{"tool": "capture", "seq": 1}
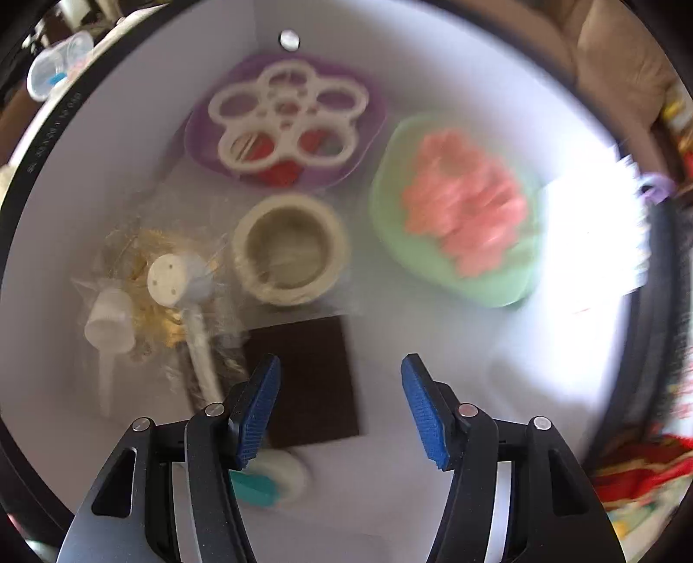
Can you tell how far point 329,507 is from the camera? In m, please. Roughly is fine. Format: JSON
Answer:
{"value_m": 0.18}
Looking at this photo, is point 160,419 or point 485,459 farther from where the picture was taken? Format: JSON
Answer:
{"value": "point 160,419"}
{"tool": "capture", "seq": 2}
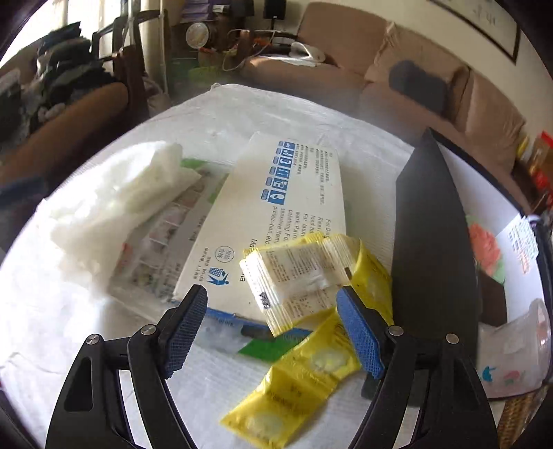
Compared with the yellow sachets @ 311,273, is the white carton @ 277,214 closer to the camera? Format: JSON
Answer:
{"value": false}
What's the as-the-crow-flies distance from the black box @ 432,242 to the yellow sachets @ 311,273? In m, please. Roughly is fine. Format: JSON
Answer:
{"value_m": 0.11}
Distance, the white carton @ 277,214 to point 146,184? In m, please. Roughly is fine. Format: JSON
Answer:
{"value_m": 0.13}
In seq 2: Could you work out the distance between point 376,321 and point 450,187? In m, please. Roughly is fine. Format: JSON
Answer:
{"value_m": 0.15}
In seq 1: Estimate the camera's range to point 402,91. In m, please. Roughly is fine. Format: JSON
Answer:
{"value_m": 0.18}
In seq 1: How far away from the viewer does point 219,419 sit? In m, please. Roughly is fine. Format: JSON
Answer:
{"value_m": 0.07}
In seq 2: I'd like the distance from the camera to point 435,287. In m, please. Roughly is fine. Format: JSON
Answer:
{"value_m": 0.11}
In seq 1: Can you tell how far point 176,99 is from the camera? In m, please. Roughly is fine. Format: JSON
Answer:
{"value_m": 0.16}
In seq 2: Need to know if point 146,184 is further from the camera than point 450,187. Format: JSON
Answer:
{"value": true}
